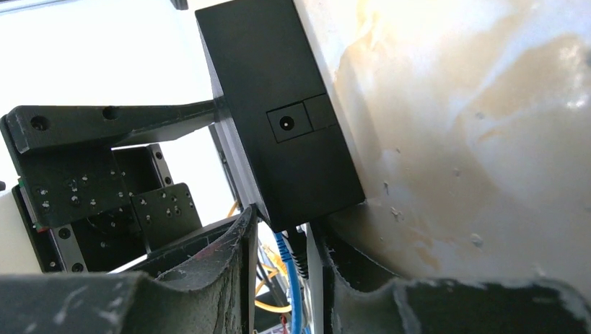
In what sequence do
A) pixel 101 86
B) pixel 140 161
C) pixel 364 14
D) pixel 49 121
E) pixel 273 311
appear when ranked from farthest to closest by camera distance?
pixel 101 86, pixel 273 311, pixel 140 161, pixel 49 121, pixel 364 14

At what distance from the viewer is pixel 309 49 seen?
0.09m

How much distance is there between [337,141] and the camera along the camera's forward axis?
3.58 inches

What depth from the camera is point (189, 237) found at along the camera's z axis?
191 millimetres

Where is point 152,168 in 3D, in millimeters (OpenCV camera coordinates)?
(-107, 1, 231)

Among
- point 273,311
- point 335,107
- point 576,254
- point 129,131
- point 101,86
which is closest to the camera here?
point 576,254

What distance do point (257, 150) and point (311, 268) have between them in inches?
2.28

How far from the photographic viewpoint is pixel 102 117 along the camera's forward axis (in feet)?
0.56

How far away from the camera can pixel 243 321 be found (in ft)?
0.29

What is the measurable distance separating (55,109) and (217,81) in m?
0.12

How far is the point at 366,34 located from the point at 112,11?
0.91m

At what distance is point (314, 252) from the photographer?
113 millimetres

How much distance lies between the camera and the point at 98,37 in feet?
2.47

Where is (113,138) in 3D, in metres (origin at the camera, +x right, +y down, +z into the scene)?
(-0.104, -0.016, 0.177)

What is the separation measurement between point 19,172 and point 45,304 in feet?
0.54

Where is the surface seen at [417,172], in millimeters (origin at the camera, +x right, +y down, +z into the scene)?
(24, 1, 62)

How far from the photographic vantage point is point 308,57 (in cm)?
9.1

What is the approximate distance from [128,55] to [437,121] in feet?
2.91

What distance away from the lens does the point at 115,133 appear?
173 millimetres

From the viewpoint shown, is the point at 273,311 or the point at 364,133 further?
the point at 273,311

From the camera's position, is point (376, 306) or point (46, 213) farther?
point (46, 213)

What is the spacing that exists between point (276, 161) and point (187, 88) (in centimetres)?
79.8

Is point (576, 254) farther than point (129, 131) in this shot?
No
